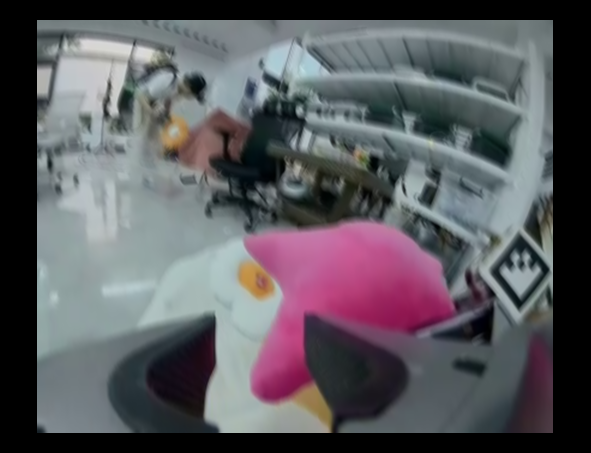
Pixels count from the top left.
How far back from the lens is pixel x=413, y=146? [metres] Roughly 1.26m
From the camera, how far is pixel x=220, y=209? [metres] Roughly 1.59m
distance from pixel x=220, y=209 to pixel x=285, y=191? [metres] Roughly 0.66m
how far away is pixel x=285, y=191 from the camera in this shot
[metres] Roughly 1.83m
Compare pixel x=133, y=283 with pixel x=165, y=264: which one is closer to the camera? Pixel x=133, y=283
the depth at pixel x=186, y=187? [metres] Roughly 1.34m
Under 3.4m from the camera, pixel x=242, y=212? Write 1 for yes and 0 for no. 1
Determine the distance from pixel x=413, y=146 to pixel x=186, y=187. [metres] Roughly 1.86m
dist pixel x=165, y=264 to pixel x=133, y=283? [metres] Roughly 0.19m
